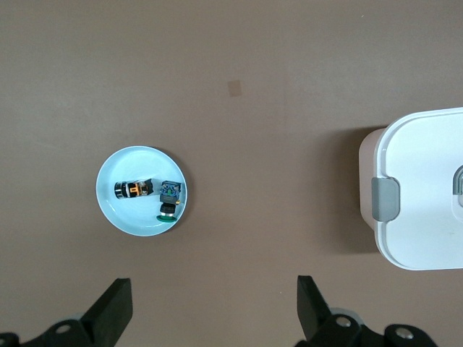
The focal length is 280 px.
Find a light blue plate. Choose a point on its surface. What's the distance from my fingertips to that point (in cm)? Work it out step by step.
Where the fingertips would meet: at (216, 282), depth ≈ 16.4 cm
Light blue plate: at (137, 163), depth ≈ 56.3 cm
Ahead = object depth - fingertip depth = 56.3 - 16.4 = 39.9 cm
Right of the fingertips ≈ -18.3 cm
Down from the fingertips ≈ -9.0 cm
Distance = √(ahead² + right² + down²) = √(39.9² + (-18.3)² + (-9.0)²) = 44.8 cm
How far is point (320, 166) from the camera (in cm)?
55.0
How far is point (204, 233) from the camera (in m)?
0.583
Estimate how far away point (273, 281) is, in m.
0.592
